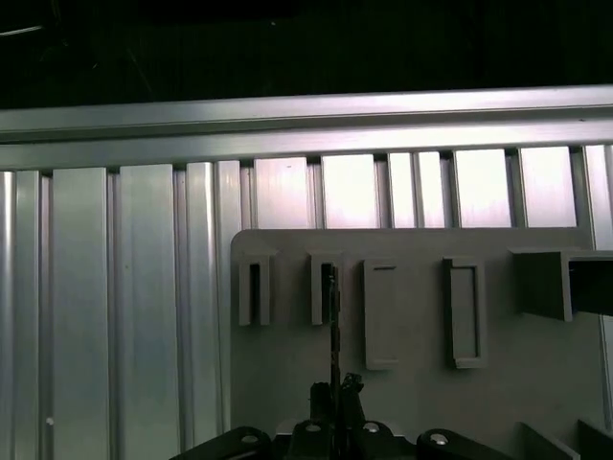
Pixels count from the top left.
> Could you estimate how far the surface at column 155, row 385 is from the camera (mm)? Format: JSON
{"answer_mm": 213}
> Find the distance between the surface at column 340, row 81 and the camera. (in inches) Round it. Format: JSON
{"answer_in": 40}
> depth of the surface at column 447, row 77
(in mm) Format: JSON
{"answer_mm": 1028}
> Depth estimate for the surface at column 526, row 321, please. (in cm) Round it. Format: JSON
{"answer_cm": 21}
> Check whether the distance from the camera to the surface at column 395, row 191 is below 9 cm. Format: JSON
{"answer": false}
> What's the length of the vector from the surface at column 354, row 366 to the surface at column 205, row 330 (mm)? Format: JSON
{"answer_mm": 86}
